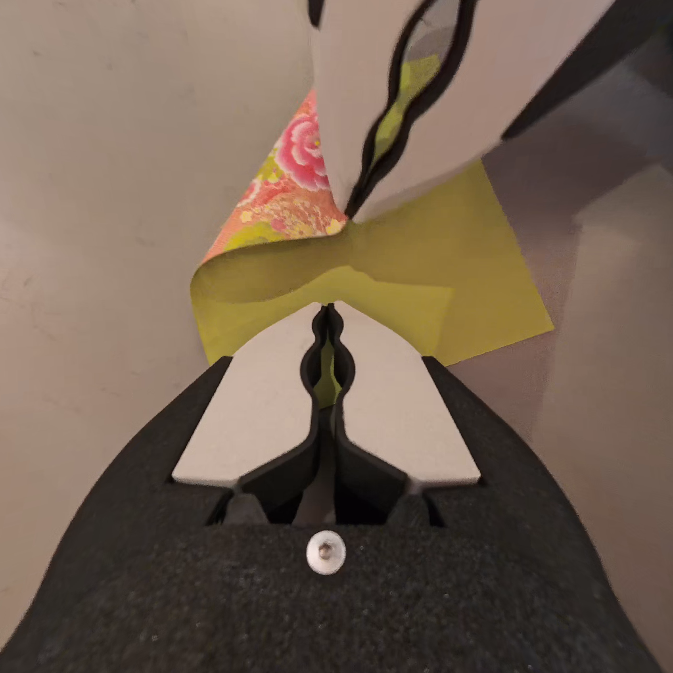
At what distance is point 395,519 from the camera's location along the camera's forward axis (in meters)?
0.057

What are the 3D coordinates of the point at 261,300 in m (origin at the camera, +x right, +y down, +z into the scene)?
(-0.035, -0.016, 0.146)

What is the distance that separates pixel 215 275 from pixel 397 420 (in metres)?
0.111

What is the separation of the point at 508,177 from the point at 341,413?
152mm

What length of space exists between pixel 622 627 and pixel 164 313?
162 mm

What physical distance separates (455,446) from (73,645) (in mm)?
68

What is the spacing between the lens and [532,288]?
0.152m

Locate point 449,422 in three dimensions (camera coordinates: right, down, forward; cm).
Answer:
(2.6, 2.0, 7.5)

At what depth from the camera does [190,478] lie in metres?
0.063

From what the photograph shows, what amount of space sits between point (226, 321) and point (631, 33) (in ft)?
0.490

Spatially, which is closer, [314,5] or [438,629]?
[438,629]

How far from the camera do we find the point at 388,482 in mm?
66

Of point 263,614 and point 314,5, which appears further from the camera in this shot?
point 314,5

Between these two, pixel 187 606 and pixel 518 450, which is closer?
pixel 187 606

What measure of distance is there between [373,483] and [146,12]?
0.812 feet

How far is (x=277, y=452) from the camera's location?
0.224 ft

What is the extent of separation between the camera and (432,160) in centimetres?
9.9

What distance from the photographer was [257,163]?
0.508 feet

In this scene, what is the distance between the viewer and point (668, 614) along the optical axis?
5.30 inches

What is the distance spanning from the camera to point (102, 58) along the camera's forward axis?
159 mm

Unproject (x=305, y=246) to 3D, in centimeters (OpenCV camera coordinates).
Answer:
(-1.5, -4.3, 15.0)
